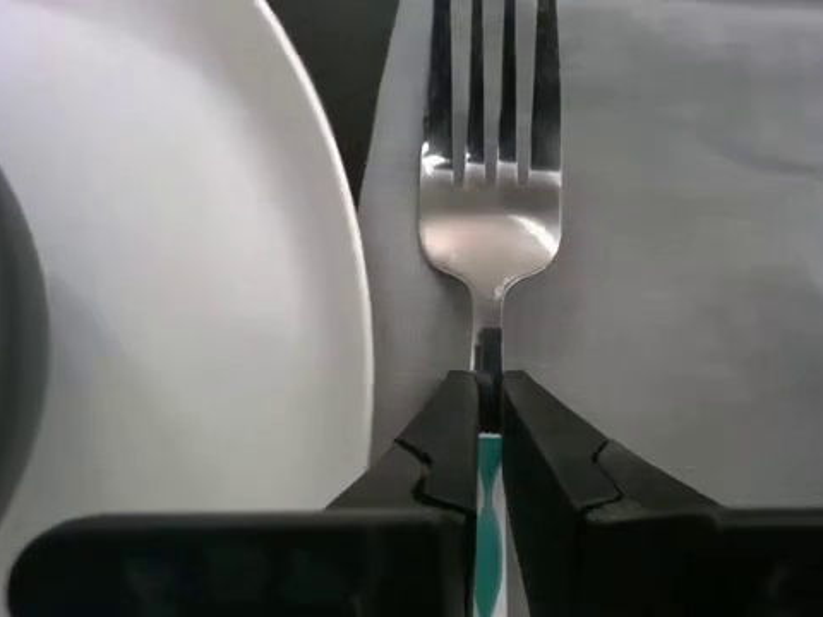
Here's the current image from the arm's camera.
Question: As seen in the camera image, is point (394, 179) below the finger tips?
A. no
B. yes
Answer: A

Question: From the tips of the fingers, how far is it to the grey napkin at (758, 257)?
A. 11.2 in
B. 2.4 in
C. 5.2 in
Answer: B

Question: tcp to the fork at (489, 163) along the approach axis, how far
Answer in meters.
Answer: 0.023 m

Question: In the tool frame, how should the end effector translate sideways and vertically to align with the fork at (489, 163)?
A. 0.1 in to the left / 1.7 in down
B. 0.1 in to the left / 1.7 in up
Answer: B

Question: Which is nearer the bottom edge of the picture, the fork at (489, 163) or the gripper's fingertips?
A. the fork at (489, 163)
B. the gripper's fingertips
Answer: B

